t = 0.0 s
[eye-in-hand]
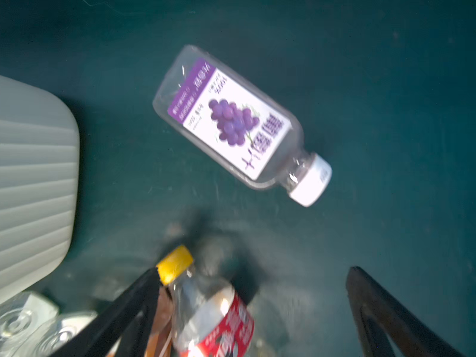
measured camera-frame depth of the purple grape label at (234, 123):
162 mm
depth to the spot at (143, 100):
213 mm
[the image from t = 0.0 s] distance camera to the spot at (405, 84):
167 mm
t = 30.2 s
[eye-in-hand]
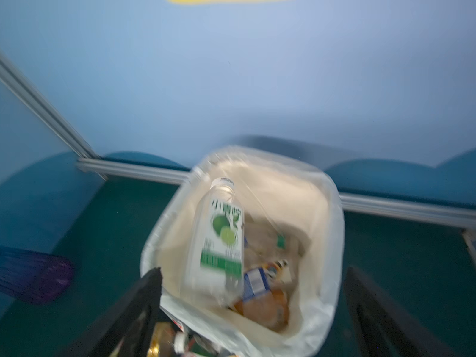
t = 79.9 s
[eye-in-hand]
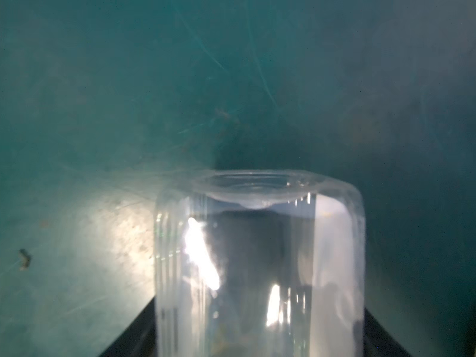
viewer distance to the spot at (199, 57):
97 mm
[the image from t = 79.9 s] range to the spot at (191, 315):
70 mm
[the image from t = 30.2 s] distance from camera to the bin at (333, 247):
253 mm
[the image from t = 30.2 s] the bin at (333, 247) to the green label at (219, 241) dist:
163 mm
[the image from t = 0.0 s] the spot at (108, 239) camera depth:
239 mm
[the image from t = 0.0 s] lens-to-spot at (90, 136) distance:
229 mm
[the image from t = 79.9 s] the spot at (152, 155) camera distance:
104 mm
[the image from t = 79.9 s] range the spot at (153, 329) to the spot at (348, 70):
130 mm
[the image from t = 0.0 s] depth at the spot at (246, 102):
157 mm
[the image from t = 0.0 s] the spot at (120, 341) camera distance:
84 mm
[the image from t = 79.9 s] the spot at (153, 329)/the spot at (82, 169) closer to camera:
the spot at (153, 329)
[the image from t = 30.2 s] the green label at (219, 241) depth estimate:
317 mm
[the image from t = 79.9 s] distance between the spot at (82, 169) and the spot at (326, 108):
128 mm
